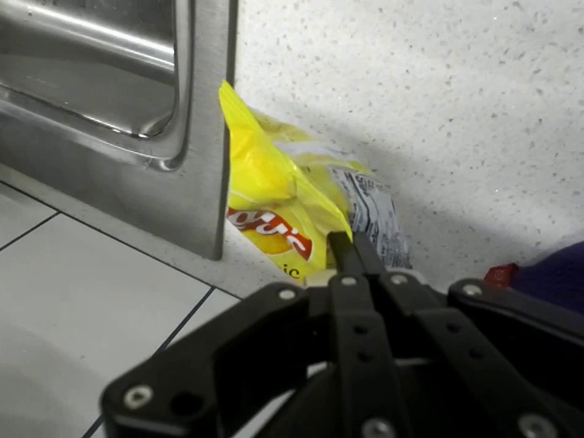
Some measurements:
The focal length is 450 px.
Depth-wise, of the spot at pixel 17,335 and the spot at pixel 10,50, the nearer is the spot at pixel 17,335.
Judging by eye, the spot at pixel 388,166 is 27.9 cm from the camera.
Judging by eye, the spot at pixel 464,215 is 27.3 cm from the camera.
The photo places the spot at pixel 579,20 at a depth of 20.4 cm.
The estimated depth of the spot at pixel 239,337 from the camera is 10.3 cm.
